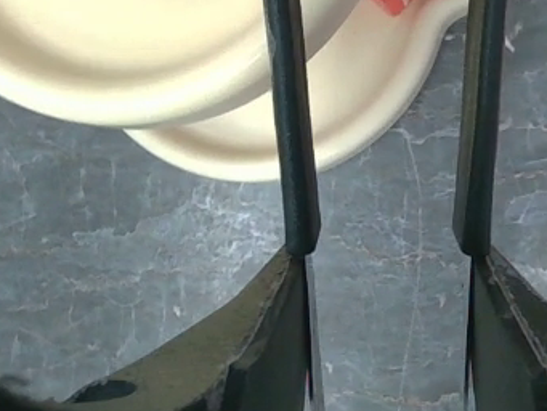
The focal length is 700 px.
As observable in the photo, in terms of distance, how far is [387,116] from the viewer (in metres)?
0.281

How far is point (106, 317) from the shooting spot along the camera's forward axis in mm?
336

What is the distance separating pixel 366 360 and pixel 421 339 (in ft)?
0.084

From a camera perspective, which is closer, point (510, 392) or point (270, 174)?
point (510, 392)

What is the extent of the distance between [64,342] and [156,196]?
0.081 meters

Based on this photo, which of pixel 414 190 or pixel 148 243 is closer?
pixel 414 190

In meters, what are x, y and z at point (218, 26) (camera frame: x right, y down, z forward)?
(-0.013, -0.044, 0.175)

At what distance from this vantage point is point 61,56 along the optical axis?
0.614 ft

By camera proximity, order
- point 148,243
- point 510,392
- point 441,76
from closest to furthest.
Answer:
point 510,392
point 441,76
point 148,243

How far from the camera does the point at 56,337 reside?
0.343 meters

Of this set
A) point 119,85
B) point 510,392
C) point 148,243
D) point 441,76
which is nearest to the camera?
point 510,392

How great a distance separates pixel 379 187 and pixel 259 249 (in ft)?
0.198

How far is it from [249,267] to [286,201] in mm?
181

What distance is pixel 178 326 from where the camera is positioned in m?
0.326

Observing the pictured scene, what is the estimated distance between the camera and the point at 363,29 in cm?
29.1

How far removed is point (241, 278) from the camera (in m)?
0.316

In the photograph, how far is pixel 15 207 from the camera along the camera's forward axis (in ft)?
1.138

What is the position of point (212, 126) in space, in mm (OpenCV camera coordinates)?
(-25, -34, 307)

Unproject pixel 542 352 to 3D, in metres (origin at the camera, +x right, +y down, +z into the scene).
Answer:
(0.034, 0.019, 0.084)

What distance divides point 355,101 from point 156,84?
13.0 centimetres

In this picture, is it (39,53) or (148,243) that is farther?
(148,243)

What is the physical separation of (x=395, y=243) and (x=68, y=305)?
0.506 ft

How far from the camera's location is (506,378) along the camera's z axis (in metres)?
0.092
